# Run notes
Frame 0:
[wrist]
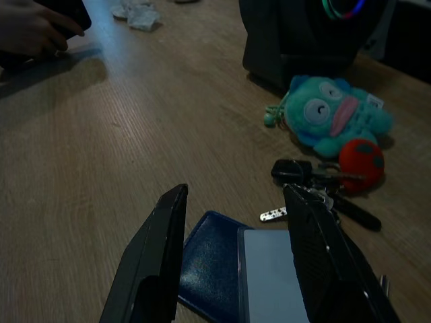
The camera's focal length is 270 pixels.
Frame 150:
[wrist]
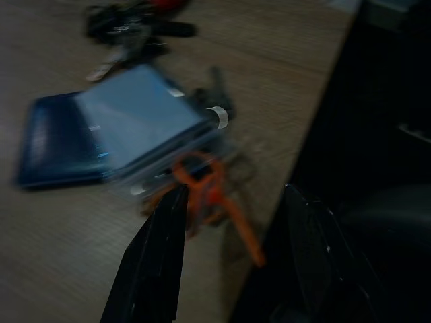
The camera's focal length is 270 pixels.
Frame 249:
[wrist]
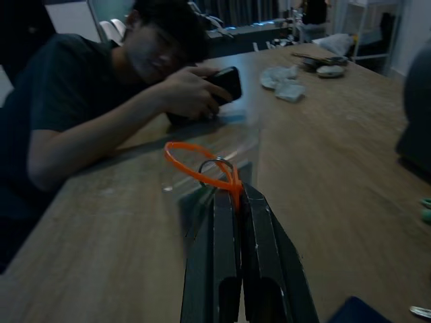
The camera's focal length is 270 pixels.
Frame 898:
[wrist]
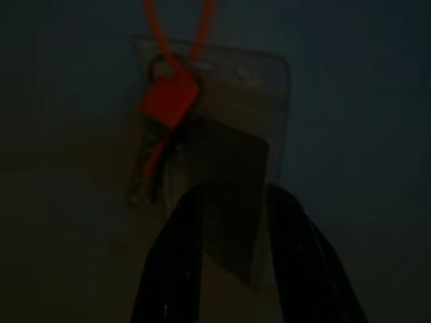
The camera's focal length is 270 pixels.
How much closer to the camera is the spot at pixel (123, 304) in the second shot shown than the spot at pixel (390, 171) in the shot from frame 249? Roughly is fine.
29 cm.
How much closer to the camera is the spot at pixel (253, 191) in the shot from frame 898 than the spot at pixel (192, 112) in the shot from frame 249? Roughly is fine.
42 cm.
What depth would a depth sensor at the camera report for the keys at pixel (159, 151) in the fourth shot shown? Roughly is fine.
Around 11 cm.
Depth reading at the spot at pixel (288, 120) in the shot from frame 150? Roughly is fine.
Around 17 cm.
